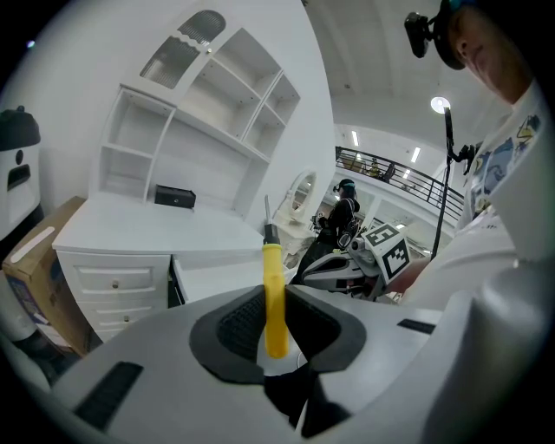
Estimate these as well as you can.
Q: How far away does the yellow handle at (x=272, y=295) sit from the point where this was shot? A rough figure will do. Say it as you would aloud.
A: ten centimetres
Q: Estimate the distance between the camera and pixel (x=327, y=163). A rough figure will do. Say it as you would aloud.
A: two hundred three centimetres
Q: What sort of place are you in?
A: I'm in a bright indoor space with white furniture and an upper level with a railing.
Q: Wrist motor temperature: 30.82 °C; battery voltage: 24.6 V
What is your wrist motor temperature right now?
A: 30.82 °C
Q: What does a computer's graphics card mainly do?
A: It processes and renders the images that are shown on the display.
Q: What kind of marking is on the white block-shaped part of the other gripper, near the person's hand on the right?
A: Black and white square marker patterns
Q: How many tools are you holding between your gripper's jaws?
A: There is one tool between my gripper's jaws.
